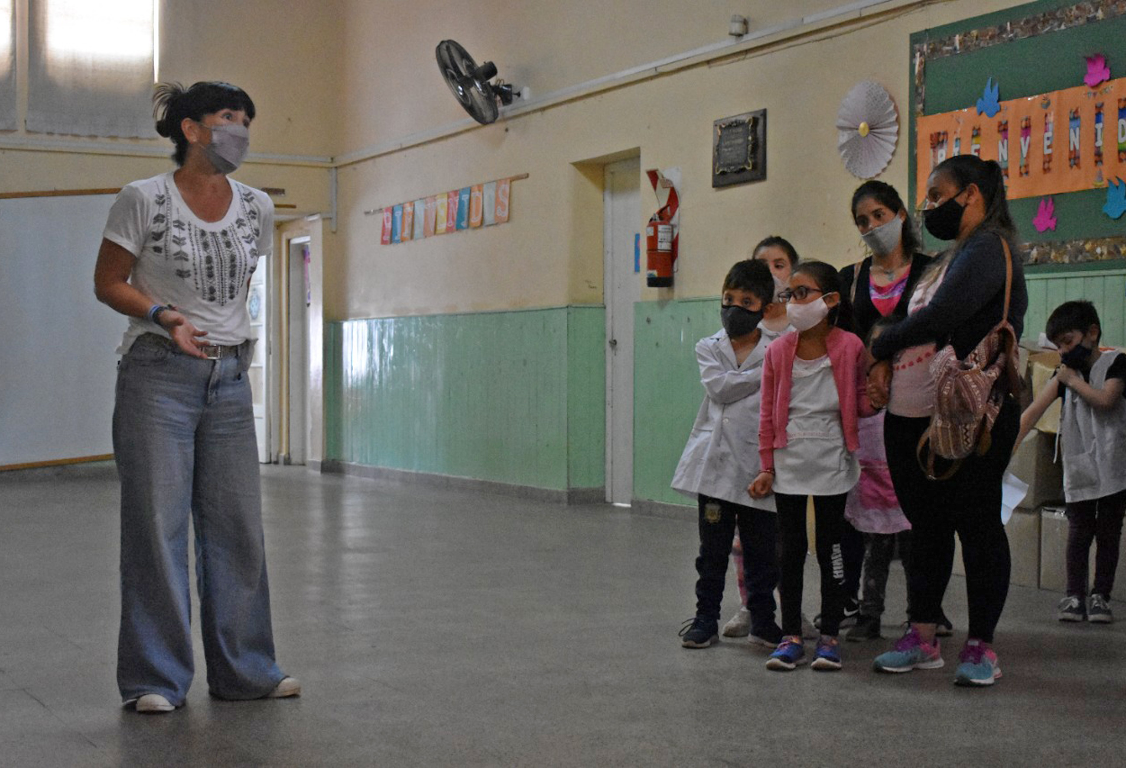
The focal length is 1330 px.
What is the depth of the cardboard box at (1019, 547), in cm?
491.0
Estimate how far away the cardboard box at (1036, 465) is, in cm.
487.1
